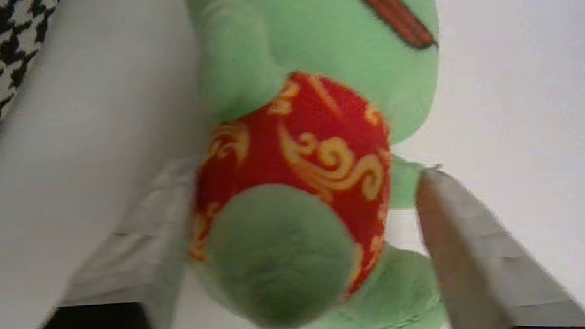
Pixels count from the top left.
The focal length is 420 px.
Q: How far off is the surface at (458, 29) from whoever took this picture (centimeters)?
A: 31.0 centimeters
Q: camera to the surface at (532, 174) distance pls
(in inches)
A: 11.0 inches
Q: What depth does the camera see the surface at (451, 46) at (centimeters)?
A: 30.1 centimeters
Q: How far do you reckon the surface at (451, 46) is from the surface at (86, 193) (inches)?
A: 10.1 inches
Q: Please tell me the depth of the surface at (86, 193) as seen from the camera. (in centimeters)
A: 18.1 centimeters
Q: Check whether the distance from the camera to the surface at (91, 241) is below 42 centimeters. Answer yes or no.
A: yes
